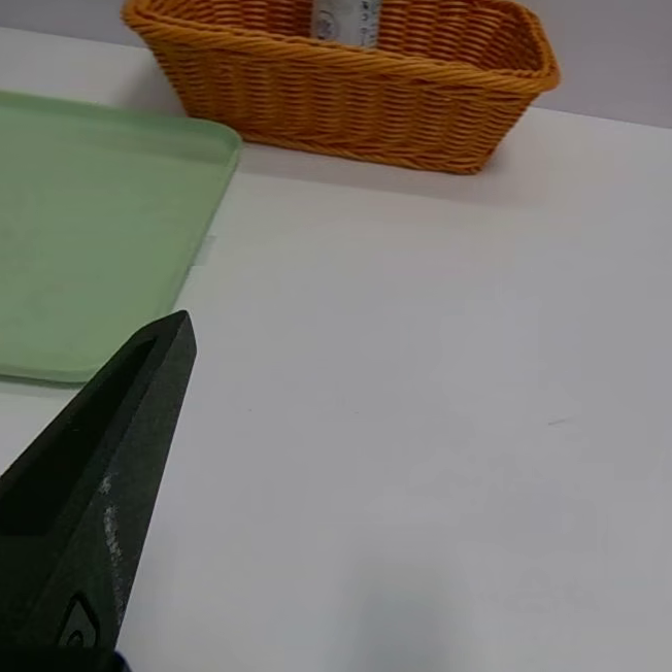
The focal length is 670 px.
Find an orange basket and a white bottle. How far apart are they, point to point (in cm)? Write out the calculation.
Orange basket: at (417, 102), depth ≈ 45.2 cm
White bottle: at (344, 23), depth ≈ 47.5 cm
Difference in the image plane ≈ 8.3 cm
Depth difference = 47.5 − 45.2 = 2.3 cm
Distance = √(difference in the image plane² + depth difference²) = √(8.3² + 2.3²) = 8.6 cm
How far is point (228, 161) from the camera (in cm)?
46.7
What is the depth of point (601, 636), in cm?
24.3
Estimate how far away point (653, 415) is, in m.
0.337
